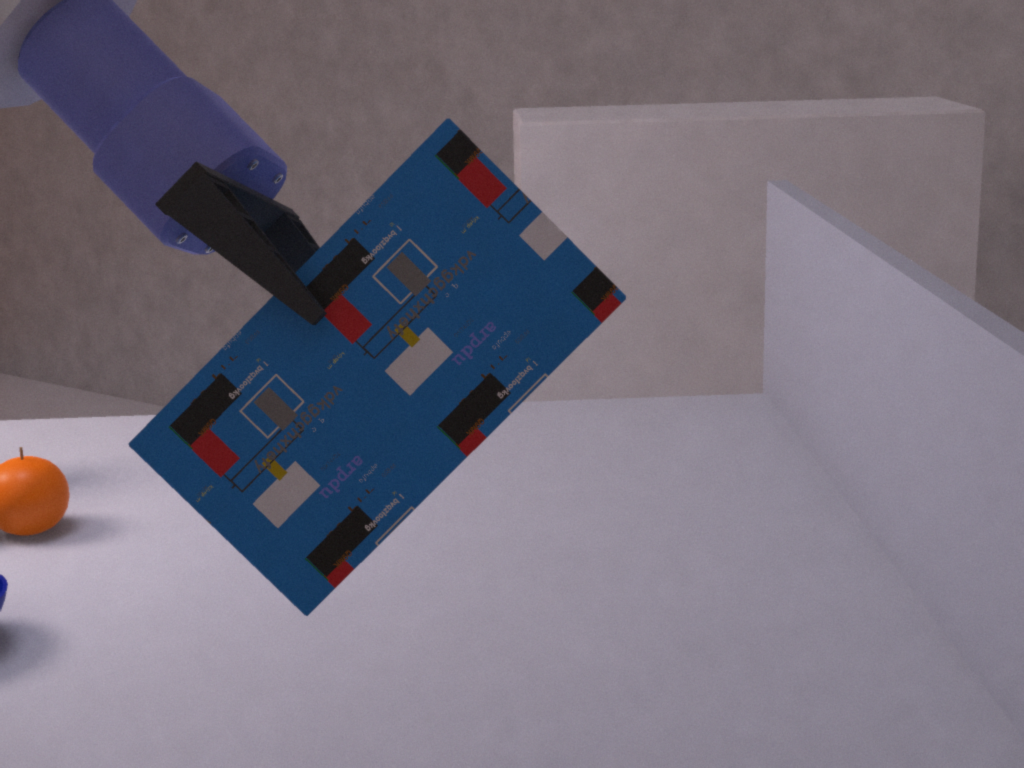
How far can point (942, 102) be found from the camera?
2.069 metres

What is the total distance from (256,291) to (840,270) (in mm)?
2808

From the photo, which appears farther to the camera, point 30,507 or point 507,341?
point 30,507

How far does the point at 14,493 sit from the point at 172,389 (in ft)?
9.921

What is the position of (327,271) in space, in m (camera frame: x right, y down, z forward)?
(-0.068, -0.042, 0.570)

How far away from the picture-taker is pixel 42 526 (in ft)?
4.102

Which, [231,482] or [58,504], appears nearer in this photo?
[231,482]

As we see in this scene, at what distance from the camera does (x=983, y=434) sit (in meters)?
0.956

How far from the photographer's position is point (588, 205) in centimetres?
197.9

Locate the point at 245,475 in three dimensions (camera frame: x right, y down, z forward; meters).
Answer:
(-0.100, 0.034, 0.578)

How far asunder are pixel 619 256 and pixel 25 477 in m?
0.959

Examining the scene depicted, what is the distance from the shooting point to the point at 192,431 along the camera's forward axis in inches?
22.67

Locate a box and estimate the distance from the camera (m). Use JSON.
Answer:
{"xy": [378, 369], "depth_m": 0.573}

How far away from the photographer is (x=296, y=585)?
0.582 m

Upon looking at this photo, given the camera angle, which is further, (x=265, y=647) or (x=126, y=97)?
(x=265, y=647)

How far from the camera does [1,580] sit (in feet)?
3.535

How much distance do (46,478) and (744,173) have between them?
1055 millimetres

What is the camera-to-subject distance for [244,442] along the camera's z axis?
576 mm
